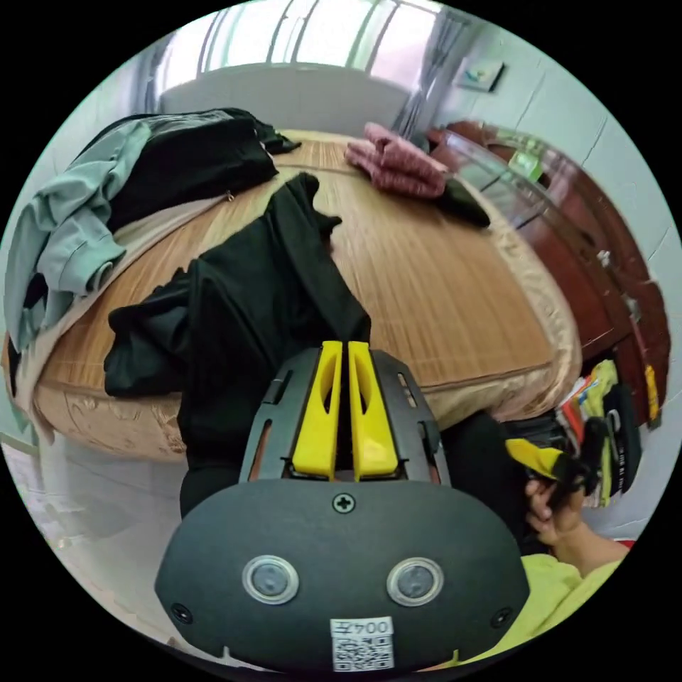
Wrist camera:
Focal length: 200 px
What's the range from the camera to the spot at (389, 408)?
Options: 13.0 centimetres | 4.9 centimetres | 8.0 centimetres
8.0 centimetres
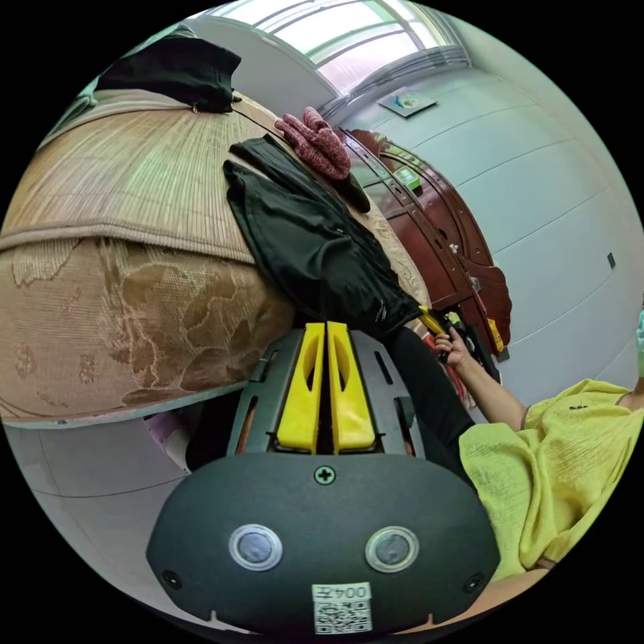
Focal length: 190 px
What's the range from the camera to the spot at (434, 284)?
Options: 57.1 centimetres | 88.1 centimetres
88.1 centimetres
